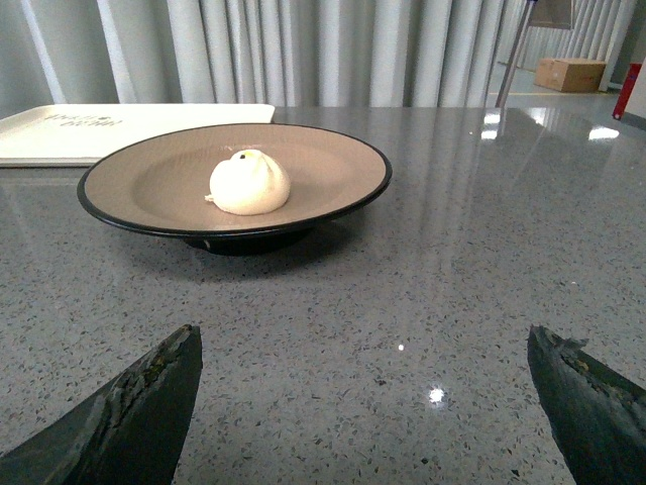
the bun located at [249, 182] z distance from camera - 26.9 cm
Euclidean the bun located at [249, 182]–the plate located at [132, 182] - 9.9 cm
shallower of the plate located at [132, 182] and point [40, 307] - point [40, 307]
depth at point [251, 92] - 68.7 cm
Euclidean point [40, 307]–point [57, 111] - 53.5 cm
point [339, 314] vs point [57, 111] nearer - point [339, 314]
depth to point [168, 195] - 31.4 cm
